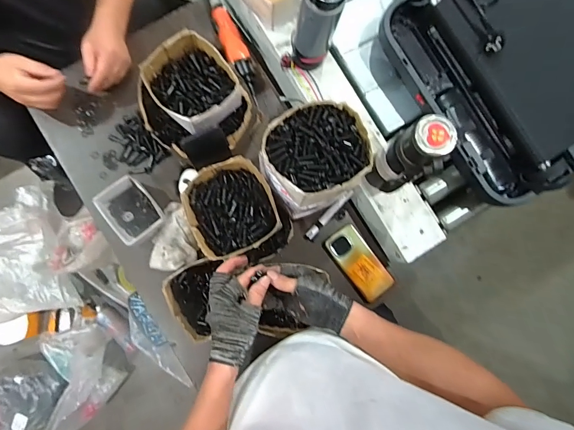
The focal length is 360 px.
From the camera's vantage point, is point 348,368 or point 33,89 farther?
point 33,89

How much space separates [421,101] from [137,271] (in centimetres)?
67.6

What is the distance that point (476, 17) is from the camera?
0.711 metres

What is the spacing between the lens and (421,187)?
2.563 ft

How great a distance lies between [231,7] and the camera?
88.4cm

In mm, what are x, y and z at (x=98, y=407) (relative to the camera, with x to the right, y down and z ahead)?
(-652, 669, 1255)

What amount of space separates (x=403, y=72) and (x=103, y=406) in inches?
56.35

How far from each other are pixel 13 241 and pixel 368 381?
4.105 feet

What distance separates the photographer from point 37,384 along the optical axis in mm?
1191

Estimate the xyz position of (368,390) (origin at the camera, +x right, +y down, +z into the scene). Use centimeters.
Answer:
(9.3, 20.0, 41.4)

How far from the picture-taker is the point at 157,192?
0.779 metres

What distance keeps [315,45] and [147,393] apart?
4.366 ft

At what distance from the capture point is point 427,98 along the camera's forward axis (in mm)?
728

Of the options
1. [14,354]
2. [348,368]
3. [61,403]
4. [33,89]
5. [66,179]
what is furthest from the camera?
[14,354]

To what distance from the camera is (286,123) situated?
56.5cm

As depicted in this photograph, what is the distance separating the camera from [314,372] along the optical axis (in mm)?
465

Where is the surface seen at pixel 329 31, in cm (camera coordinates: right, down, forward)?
(7.9, -33.8, 66.5)

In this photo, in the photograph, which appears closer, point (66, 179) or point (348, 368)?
point (348, 368)

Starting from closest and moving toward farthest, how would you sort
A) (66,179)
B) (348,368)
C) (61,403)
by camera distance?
(348,368) < (66,179) < (61,403)

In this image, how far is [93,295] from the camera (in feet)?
4.410

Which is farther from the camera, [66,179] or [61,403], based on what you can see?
[61,403]

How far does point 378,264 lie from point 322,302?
293 mm

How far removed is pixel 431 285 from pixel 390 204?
0.955 metres
